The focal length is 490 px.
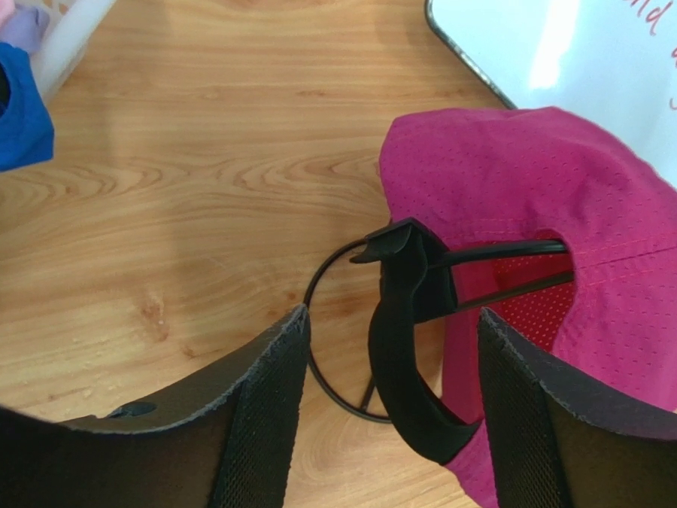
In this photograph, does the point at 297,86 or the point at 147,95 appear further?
the point at 297,86

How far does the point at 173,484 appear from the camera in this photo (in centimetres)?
6.2

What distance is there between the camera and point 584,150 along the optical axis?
0.523 feet

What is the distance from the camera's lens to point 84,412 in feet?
1.000

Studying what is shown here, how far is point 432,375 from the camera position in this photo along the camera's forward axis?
0.378 meters

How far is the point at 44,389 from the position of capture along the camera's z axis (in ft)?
0.991

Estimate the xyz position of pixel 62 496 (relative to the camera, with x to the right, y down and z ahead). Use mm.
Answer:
(-25, 22, 48)

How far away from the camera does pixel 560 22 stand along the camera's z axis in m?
0.410

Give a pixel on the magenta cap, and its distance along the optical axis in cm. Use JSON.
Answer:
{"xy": [585, 208], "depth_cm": 14.8}

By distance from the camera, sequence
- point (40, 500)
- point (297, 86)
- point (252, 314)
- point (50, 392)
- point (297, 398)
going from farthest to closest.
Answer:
point (297, 86), point (252, 314), point (50, 392), point (297, 398), point (40, 500)

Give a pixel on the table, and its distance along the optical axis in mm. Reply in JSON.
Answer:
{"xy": [201, 151], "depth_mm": 370}

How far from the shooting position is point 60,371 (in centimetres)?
30.7

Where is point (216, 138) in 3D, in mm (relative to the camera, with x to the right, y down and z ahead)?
(-89, -86, 376)

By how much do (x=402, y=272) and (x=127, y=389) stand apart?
0.739 ft

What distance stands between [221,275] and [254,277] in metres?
0.022

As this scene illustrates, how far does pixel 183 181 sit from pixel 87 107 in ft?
0.258

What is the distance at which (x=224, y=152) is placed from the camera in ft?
1.232

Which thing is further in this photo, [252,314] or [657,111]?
[657,111]

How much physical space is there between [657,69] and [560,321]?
408 millimetres

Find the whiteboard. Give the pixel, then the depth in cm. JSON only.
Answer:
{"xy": [630, 50], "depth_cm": 42.0}

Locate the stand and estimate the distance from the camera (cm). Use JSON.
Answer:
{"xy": [505, 250], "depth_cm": 15.0}
